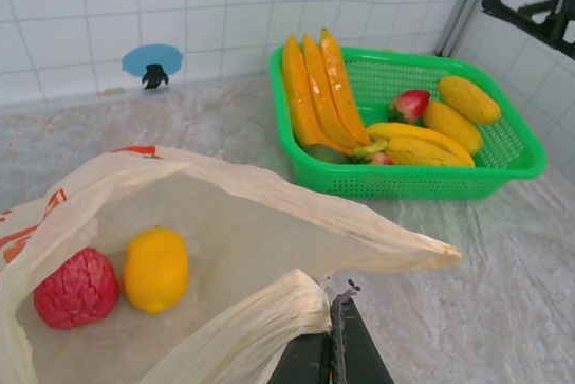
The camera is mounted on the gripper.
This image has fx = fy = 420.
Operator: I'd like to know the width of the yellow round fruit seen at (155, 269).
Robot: 2.3 in.
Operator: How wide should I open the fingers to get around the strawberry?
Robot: 2.1 in.
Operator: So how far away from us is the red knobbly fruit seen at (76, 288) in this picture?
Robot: 13.8 in.
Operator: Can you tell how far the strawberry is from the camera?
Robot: 26.0 in.
